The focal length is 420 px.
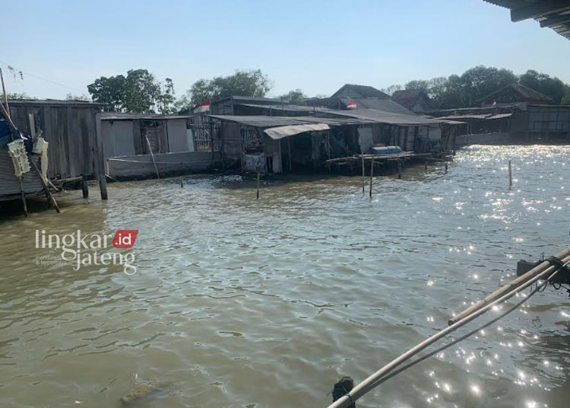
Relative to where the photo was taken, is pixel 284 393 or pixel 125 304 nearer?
pixel 284 393

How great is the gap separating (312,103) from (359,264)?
131ft

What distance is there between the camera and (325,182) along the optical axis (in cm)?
2159

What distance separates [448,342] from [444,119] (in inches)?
1373

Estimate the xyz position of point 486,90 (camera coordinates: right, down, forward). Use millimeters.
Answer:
(27845, -15738, 58125)

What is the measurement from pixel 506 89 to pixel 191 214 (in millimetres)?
47251

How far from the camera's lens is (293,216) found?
43.9 ft

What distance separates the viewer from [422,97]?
169ft

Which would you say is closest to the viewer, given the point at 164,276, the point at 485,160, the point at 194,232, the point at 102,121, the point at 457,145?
the point at 164,276

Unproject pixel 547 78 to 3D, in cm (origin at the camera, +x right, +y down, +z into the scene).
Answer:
(3492, -1663, 5581)

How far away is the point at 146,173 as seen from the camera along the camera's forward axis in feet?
75.5

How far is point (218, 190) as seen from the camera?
19.1m

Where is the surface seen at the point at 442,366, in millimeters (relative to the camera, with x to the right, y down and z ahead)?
(1881, 1935, 5004)

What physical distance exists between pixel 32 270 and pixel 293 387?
6.42 m

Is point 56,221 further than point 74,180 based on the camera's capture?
No

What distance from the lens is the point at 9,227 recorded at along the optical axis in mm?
11859

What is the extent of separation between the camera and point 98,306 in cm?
677

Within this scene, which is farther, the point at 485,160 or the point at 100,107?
the point at 485,160

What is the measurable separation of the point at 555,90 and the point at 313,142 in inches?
1798

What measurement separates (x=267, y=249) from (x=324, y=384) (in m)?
5.22

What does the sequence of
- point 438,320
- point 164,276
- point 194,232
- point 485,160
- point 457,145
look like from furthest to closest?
point 457,145 > point 485,160 > point 194,232 > point 164,276 > point 438,320

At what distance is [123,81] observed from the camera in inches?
1736

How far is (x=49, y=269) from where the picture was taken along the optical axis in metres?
8.47
